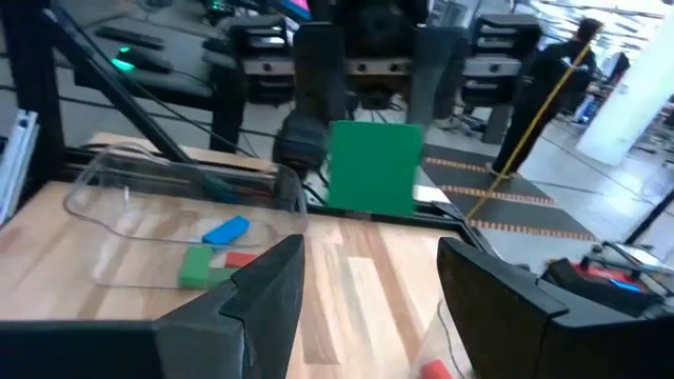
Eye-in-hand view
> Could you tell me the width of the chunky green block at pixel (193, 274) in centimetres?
3.3 cm
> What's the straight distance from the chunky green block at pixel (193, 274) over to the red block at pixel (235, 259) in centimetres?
6.0 cm
